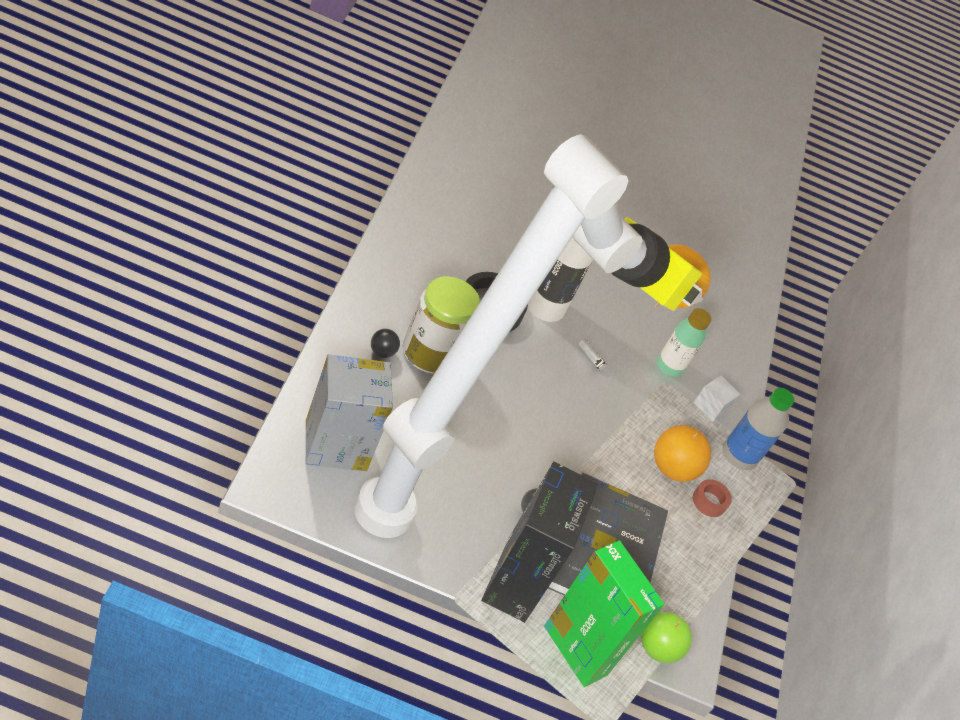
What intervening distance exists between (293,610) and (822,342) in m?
1.46

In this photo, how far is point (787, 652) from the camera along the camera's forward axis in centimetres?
244.2

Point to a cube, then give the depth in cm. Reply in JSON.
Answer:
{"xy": [716, 398], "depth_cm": 187.3}

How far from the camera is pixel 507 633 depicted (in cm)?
157.0

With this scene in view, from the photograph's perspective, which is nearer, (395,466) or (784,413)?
(395,466)

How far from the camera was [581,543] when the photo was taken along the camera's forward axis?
1665 millimetres

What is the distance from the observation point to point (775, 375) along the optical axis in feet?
9.62

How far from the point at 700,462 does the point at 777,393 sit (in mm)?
141

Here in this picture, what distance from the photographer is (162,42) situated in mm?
3033

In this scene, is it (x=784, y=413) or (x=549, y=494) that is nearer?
(x=549, y=494)

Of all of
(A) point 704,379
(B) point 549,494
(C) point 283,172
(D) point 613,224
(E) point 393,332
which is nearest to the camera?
(D) point 613,224

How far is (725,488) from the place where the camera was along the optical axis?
5.890 feet

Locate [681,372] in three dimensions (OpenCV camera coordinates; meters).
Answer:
(0.294, 0.018, 1.930)

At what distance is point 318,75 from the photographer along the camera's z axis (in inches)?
123.02

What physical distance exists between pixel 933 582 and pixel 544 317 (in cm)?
70.3

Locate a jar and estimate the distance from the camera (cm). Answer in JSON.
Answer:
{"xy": [438, 321], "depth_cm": 171.8}

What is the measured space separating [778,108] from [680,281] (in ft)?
3.39

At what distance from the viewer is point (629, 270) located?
1544mm

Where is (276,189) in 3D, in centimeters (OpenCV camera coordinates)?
(-43.7, -36.6, 283.8)
